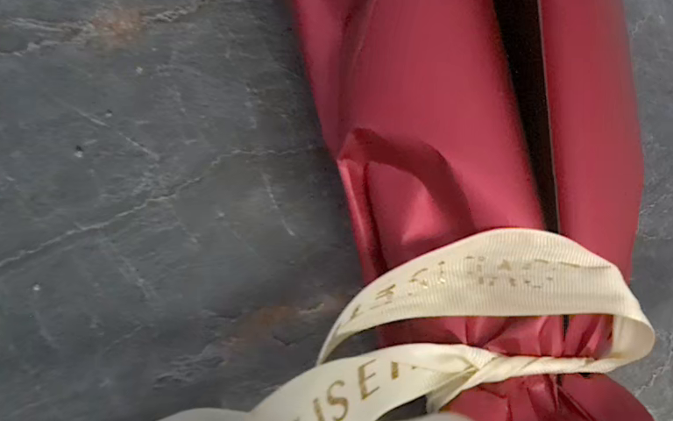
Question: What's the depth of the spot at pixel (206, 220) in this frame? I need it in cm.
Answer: 20.9

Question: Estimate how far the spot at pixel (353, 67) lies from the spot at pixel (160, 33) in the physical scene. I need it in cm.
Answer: 8.0

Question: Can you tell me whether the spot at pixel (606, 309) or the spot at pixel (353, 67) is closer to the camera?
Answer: spot at pixel (606, 309)

